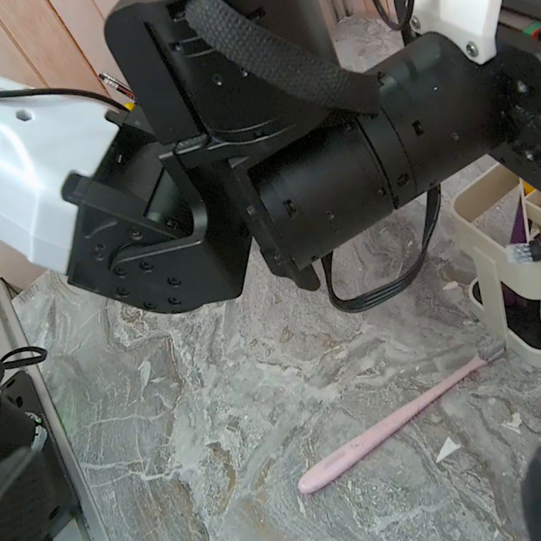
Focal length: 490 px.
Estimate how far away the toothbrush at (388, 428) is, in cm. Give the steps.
Real size: about 16.9 cm
Edges: (299, 490), (486, 361)
Size in pixels = sqrt((486 - 299)^2 + (490 - 361)^2) = 227 px
Distance = focal length * real size / size in pixels = 490 * 16.9 / 227 = 36.5 cm
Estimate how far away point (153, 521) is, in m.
0.400
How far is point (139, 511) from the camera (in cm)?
41.1
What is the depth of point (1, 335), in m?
0.646
